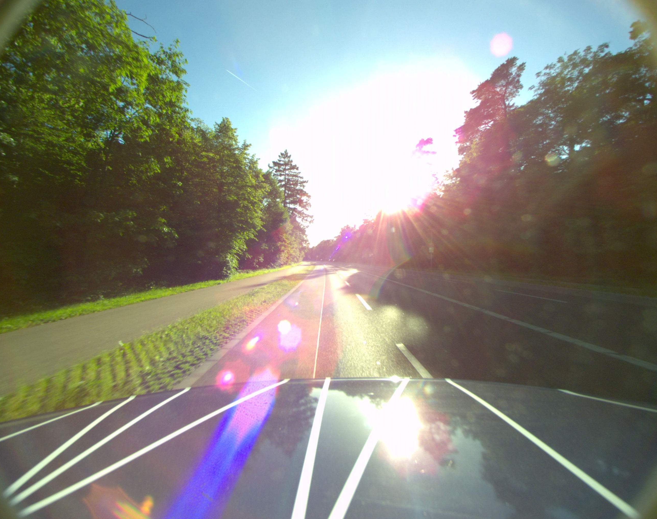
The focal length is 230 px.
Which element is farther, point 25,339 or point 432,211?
point 432,211

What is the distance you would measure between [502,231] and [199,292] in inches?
1099

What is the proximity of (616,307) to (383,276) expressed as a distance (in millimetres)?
13201

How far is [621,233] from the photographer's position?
1284cm

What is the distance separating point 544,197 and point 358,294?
17.0m

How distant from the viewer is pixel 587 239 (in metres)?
13.6

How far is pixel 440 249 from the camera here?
32.5 m

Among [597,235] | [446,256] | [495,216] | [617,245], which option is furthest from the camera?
[446,256]

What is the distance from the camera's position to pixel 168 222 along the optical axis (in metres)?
12.4

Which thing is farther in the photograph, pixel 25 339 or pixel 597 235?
pixel 597 235

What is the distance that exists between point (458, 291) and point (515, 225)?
14.1 meters

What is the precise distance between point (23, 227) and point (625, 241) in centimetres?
2659

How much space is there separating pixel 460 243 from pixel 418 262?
358 inches

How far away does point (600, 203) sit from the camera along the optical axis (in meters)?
13.2

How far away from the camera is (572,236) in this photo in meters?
14.3

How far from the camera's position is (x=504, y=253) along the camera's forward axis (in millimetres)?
23398

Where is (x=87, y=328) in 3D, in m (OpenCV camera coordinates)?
(-6.03, 1.72, 5.82)

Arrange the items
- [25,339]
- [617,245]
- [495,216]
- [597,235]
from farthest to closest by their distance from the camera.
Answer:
[495,216] > [597,235] > [617,245] > [25,339]

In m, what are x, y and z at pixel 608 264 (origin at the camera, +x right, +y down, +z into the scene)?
(17.43, 0.30, 14.58)

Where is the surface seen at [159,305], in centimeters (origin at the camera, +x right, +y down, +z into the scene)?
(-634, 172, 874)

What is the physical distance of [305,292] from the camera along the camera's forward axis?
39.6 feet

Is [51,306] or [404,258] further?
[404,258]

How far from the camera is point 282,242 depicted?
3145 centimetres
